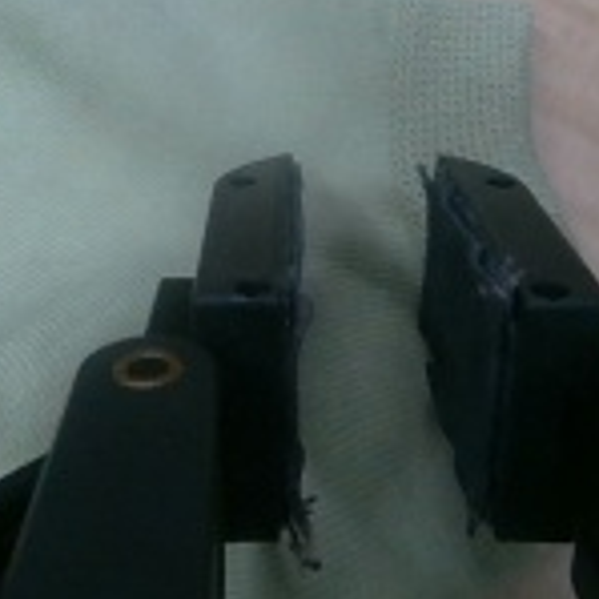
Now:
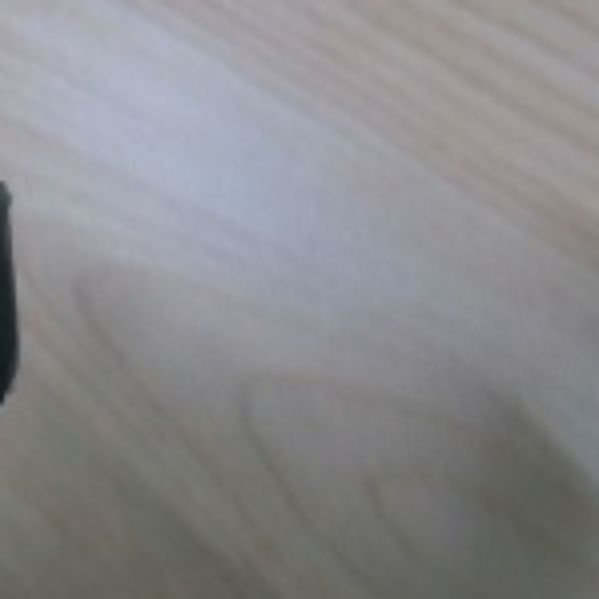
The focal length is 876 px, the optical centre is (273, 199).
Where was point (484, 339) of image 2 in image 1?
out of view
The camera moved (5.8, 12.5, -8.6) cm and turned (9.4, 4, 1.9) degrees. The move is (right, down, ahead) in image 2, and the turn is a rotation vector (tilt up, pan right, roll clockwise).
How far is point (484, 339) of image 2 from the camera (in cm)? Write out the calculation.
Same point in image 1: out of view, so can't triangulate
Depth by eye ≈ 12.8 cm
